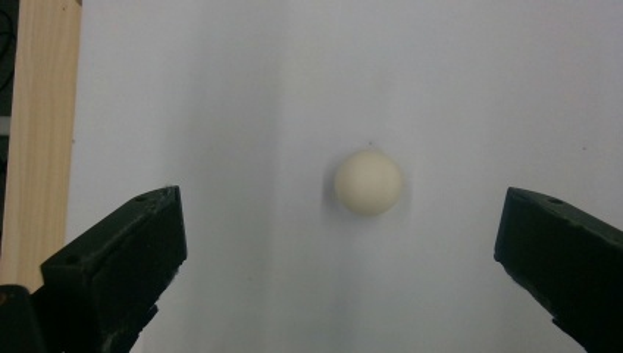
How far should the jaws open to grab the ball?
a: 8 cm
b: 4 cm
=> b
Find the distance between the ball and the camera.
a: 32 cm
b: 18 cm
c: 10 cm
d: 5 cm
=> b
